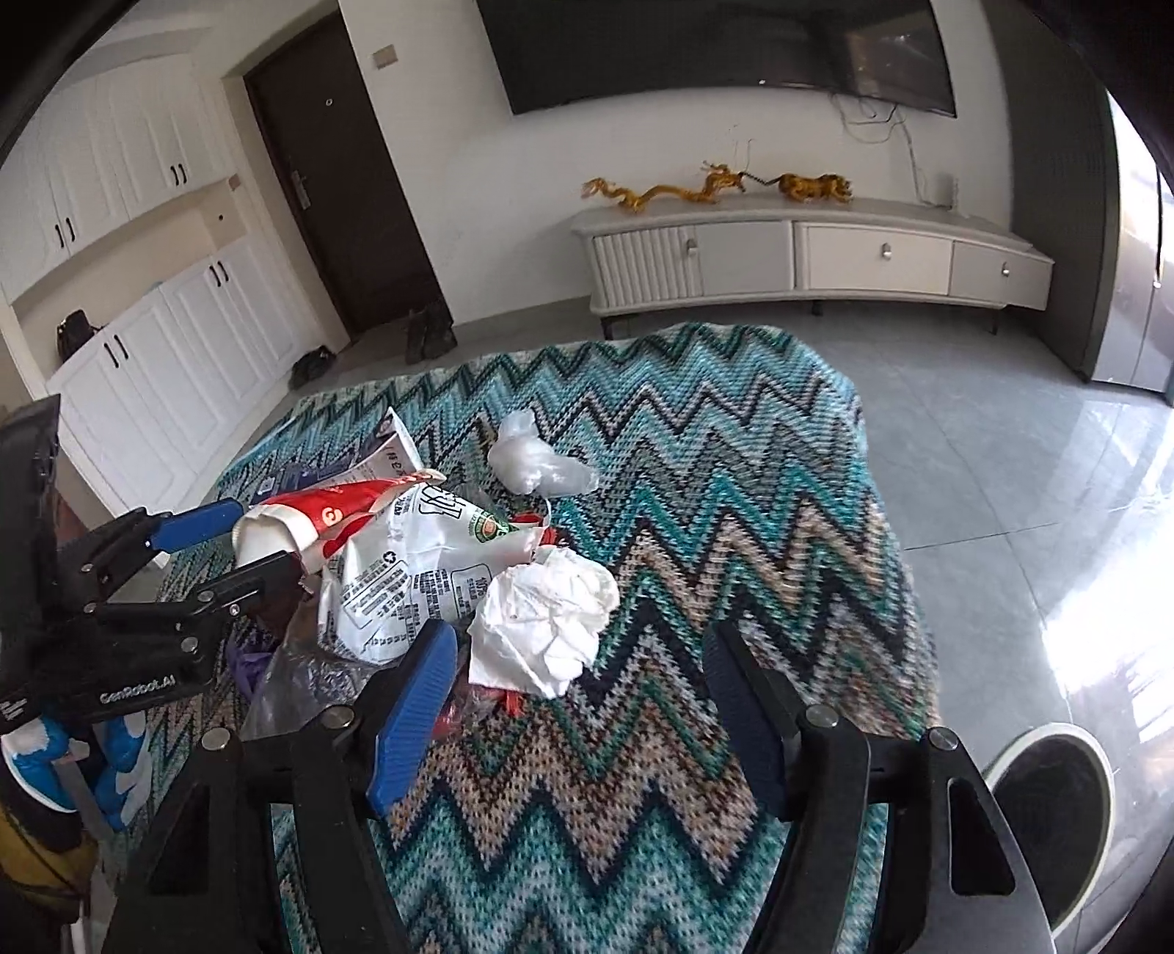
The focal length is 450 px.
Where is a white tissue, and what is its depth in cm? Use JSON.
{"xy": [540, 621], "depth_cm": 16.8}
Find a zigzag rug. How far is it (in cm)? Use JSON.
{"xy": [601, 820], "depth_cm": 14.1}
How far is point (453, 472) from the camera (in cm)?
30.6
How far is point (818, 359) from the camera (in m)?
0.303
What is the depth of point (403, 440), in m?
0.274
